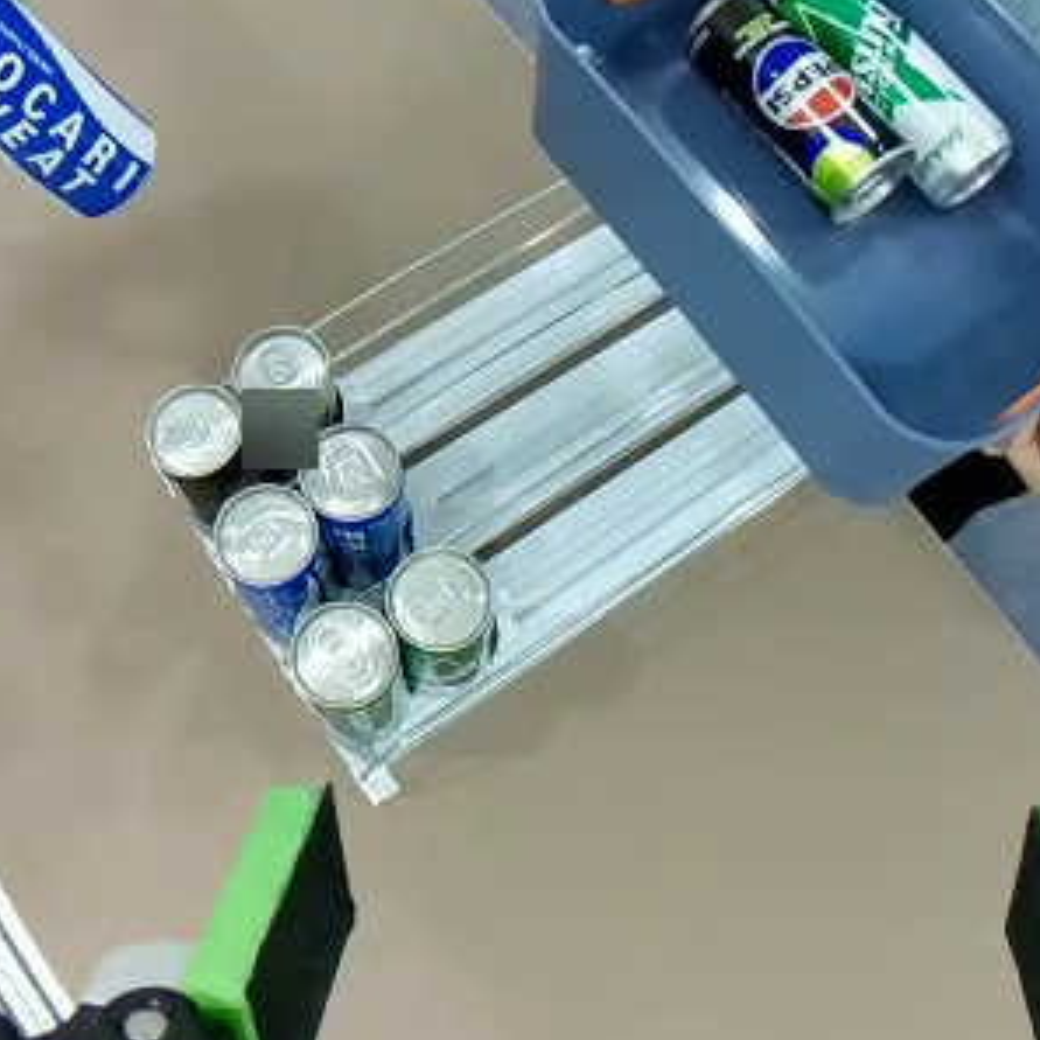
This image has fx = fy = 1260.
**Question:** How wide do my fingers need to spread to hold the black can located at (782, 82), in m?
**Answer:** 0.049 m

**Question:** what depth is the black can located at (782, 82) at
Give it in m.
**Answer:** 0.572 m

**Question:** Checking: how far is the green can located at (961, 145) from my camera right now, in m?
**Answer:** 0.567 m

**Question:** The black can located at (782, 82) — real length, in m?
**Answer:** 0.127 m

